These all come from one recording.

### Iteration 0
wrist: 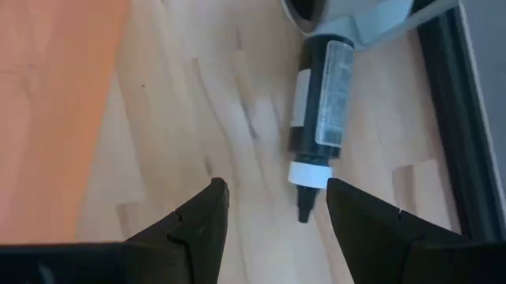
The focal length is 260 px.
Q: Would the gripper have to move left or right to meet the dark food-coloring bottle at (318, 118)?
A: right
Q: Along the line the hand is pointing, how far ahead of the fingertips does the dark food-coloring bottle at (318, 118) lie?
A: 2.2 inches
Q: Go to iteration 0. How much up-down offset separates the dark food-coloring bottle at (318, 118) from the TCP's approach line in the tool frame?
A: up 0.6 inches

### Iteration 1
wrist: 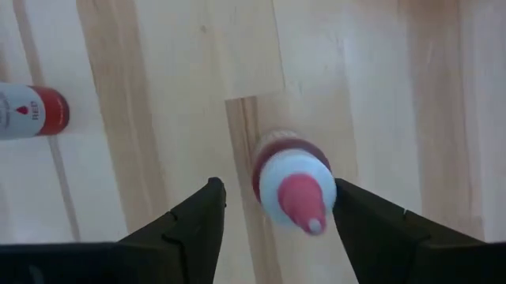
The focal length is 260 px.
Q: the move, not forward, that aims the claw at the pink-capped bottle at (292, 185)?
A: right 0.1 inches; up 0.5 inches
